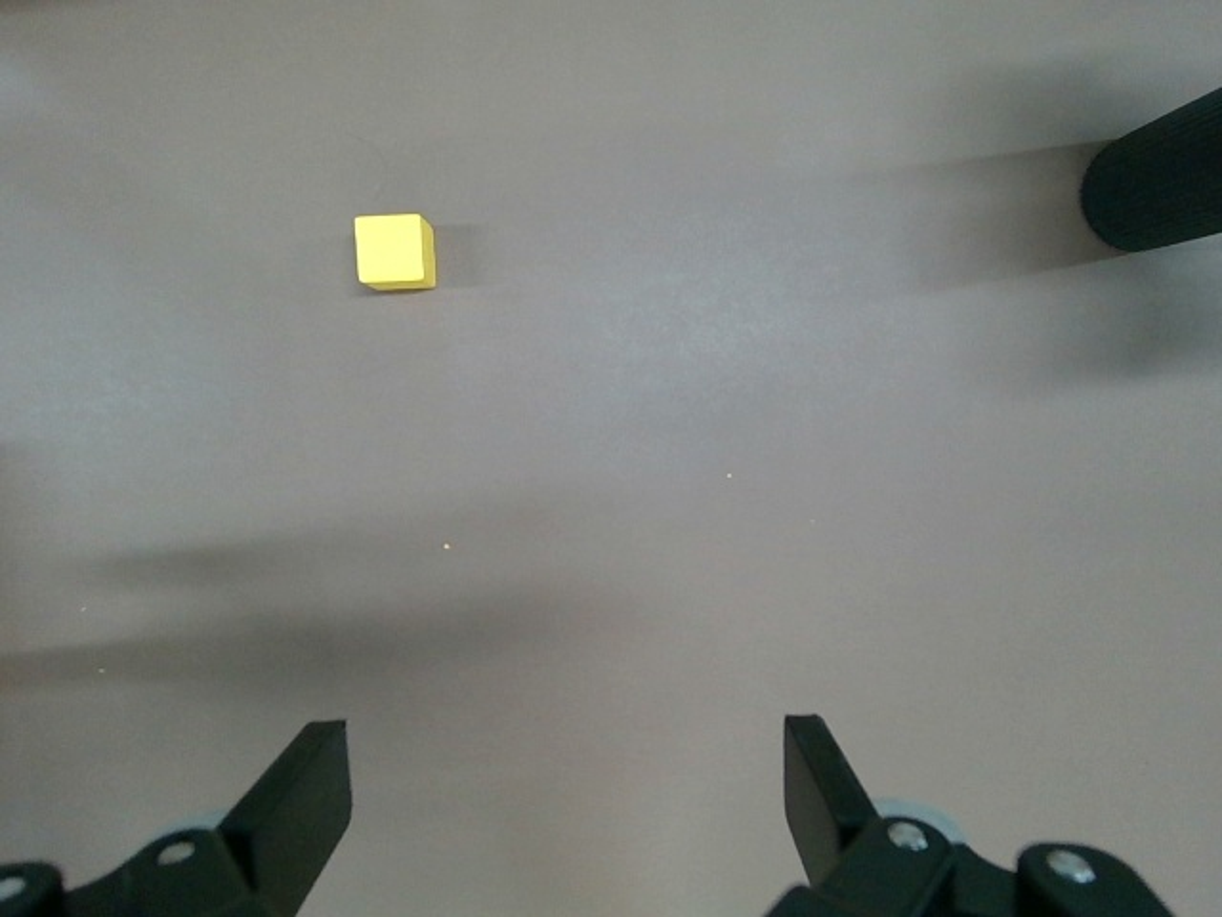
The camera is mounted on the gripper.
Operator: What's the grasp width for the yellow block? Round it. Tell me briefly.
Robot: I'd put it at 6 cm.
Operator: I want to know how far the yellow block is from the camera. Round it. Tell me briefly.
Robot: It's 55 cm away.
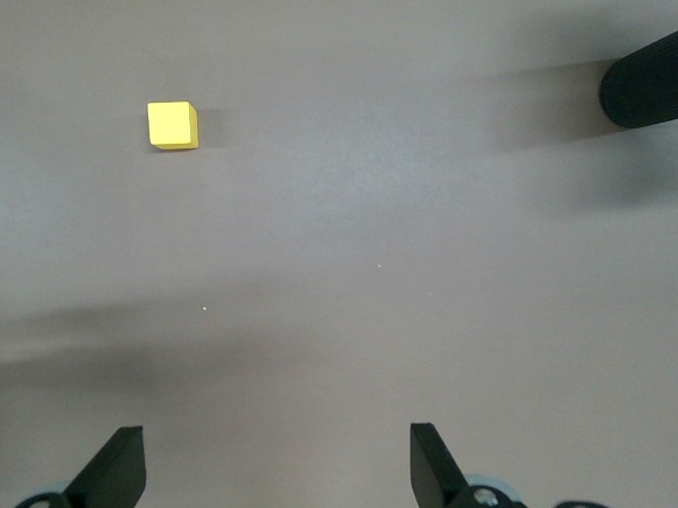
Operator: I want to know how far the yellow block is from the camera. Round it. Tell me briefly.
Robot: It's 54 cm away.
